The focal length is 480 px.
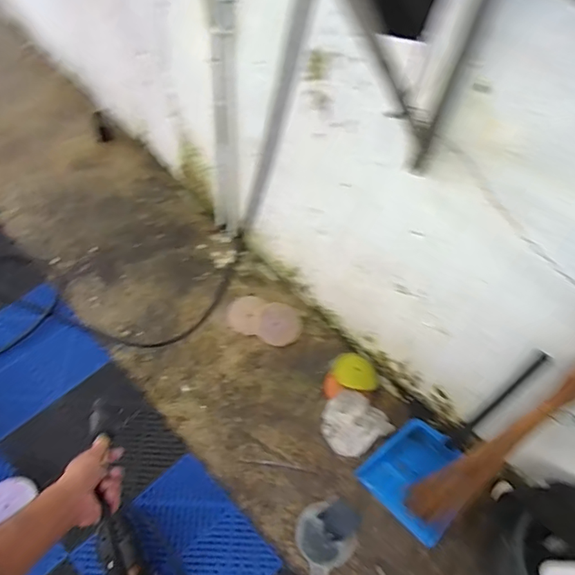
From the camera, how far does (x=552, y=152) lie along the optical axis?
2.541 feet

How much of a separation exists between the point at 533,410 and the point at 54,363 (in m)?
1.370

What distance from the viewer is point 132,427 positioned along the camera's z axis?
1.366 metres

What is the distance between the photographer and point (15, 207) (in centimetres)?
191.5

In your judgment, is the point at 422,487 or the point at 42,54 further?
the point at 42,54

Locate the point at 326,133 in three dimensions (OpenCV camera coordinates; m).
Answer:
(0.090, -0.351, 1.141)

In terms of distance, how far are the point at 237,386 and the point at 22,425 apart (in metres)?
0.653

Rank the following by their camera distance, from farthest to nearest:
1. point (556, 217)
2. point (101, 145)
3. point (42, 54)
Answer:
point (42, 54), point (101, 145), point (556, 217)

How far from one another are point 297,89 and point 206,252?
866 millimetres

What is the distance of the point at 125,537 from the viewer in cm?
116.5

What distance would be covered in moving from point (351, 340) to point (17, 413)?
1.061m

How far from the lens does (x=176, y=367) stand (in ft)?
4.962

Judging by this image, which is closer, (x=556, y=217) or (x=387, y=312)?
(x=556, y=217)

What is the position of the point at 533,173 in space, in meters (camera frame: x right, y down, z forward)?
(0.394, -0.180, 0.797)

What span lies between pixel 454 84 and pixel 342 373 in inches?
35.94

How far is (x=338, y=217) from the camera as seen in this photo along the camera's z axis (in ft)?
4.250

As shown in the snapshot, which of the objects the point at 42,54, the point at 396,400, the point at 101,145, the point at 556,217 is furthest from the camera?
the point at 42,54

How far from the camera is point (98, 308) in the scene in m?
1.614

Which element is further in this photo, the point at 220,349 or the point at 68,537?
the point at 220,349

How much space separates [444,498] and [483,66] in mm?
952

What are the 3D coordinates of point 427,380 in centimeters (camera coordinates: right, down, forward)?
(39.9, 26.9, 136.5)

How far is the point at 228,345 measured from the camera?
154.1 cm

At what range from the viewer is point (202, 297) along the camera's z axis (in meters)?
1.658
